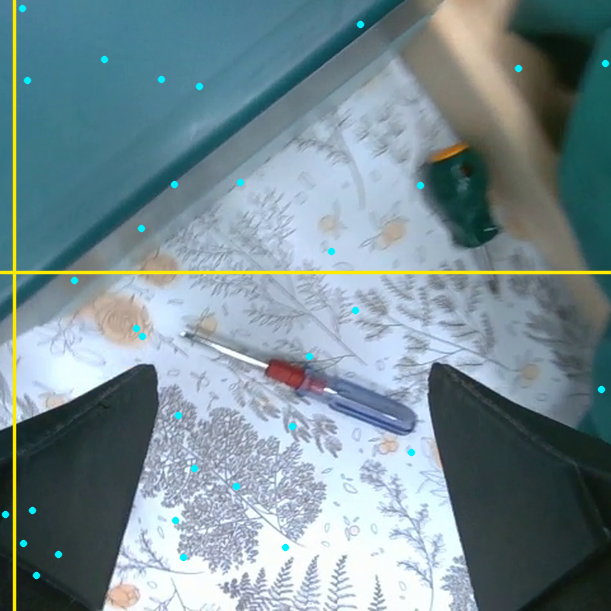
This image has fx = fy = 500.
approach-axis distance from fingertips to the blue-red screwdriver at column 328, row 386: 8.4 centimetres.
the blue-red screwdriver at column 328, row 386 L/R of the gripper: Right.
